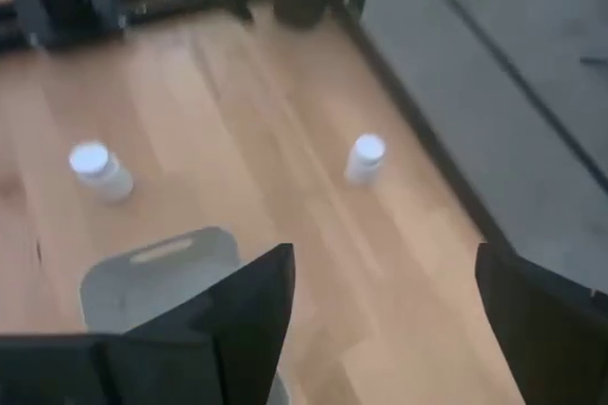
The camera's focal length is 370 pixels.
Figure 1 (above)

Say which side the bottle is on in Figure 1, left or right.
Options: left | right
left

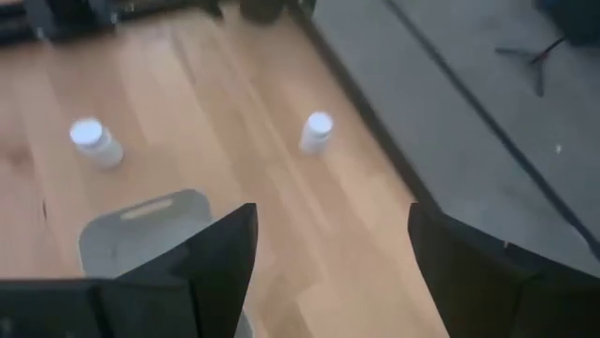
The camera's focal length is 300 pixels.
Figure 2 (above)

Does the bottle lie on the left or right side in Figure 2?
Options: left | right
left

